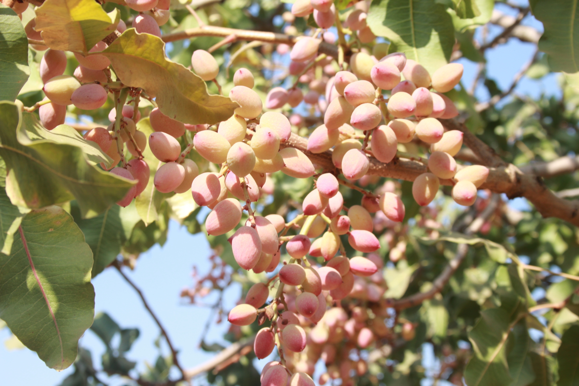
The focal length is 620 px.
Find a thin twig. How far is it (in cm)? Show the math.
Position in the image: (154, 317)
Edges: (117, 260), (184, 378)
Size in pixels = sqrt((184 - 117)^2 + (378 - 260)^2) = 136 px
Physical size: about 14.3 cm
Depth = focal length * physical size / size in pixels = 620 * 14.3 / 136 = 65.2 cm
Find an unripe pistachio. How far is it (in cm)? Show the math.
Position in the image: (473, 175)
Edges: (454, 175), (488, 174)
Size in pixels = sqrt((488 - 454)^2 + (175 - 174)^2) = 34 px
Physical size: about 2.1 cm
Depth = focal length * physical size / size in pixels = 620 * 2.1 / 34 = 38.3 cm
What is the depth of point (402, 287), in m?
0.84
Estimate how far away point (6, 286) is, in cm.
33.2
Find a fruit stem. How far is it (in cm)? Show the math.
Position in the image: (117, 120)
Edges: (120, 90), (123, 166)
Size in pixels = sqrt((123 - 120)^2 + (166 - 90)^2) = 76 px
Physical size: about 4.2 cm
Depth = focal length * physical size / size in pixels = 620 * 4.2 / 76 = 34.3 cm
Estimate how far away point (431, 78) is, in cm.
40.1
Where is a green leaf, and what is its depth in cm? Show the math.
Position in the image: (165, 80)
Edges: (112, 42), (225, 120)
Size in pixels = sqrt((225 - 112)^2 + (120 - 42)^2) = 137 px
Physical size: about 7.2 cm
Depth = focal length * physical size / size in pixels = 620 * 7.2 / 137 = 32.6 cm
